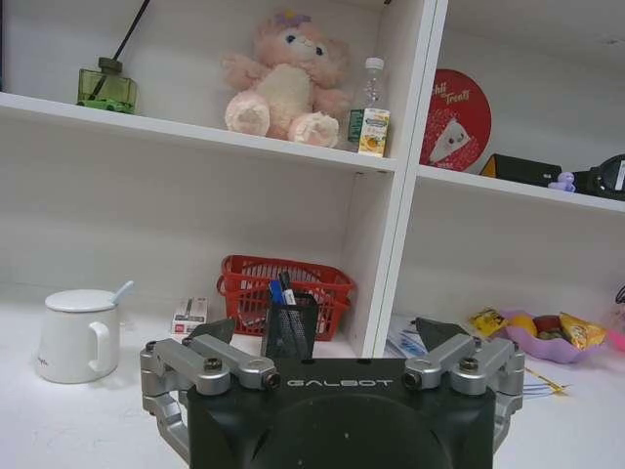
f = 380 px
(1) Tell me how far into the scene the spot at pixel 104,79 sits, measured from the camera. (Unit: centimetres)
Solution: ~70.7 centimetres
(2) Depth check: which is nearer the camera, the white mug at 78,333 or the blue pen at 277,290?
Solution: the white mug
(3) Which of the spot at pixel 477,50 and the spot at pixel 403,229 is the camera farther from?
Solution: the spot at pixel 477,50
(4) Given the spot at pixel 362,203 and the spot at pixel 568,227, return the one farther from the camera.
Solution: the spot at pixel 568,227
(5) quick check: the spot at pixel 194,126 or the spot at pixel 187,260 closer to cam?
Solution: the spot at pixel 194,126
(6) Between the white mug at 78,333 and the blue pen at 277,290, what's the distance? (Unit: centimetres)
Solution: ~26.8 centimetres
